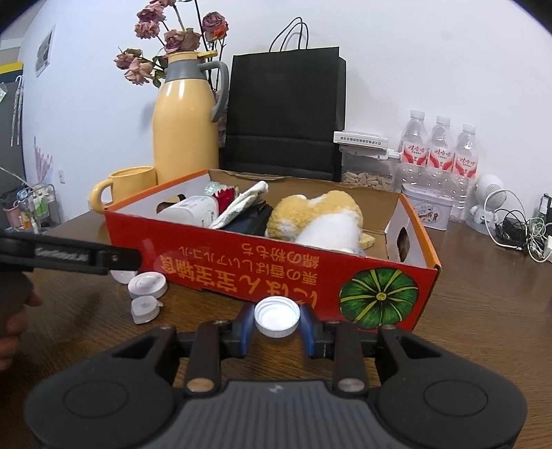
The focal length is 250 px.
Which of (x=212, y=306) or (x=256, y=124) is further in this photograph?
(x=256, y=124)

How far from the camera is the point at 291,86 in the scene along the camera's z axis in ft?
1.48

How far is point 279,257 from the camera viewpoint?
18.9 cm

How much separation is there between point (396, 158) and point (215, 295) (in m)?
0.39

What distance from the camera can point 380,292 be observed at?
175mm

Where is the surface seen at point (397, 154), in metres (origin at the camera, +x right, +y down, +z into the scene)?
(0.223, -0.174, 0.411)

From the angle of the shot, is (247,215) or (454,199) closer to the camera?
(247,215)

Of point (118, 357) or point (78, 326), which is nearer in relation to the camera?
point (118, 357)

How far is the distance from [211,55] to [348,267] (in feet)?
1.57

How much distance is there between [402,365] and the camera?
0.06 metres

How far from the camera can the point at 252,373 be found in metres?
0.16

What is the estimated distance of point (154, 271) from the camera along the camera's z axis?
25.1cm

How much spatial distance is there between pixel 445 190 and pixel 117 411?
0.61 m

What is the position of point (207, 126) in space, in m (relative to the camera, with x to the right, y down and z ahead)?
(-0.134, -0.238, 0.445)

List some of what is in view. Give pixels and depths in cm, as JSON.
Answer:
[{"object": "plush toy", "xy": [317, 221], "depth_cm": 22.9}, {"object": "open red cardboard box", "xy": [262, 273], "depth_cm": 20.1}, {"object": "tin", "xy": [427, 207], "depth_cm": 42.1}, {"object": "small white dispenser", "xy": [145, 308], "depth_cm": 19.7}, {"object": "white bottle cap", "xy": [276, 317], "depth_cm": 13.4}]

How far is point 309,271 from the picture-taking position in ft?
0.61

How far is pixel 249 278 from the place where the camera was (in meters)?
0.21

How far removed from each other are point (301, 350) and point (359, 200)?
0.867ft
